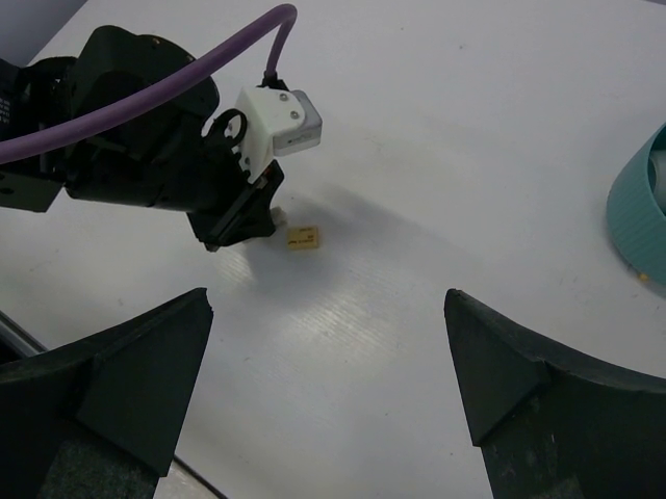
From the viewpoint of this photo, the point at [209, 242] is three hundred fifty-six millimetres away.
From the viewpoint of this photo, the point at [478, 57] is four hundred eighty-nine millimetres away.
From the viewpoint of this photo, the point at [92, 173] is two hundred forty-eight millimetres away.
From the viewpoint of this photo, the point at [558, 418] is seventy-one millimetres away.
From the viewpoint of this photo, the point at [557, 149] is four hundred thirty-two millimetres away.
From the viewpoint of this photo, the point at [385, 453] is three hundred fifty-seven millimetres away.
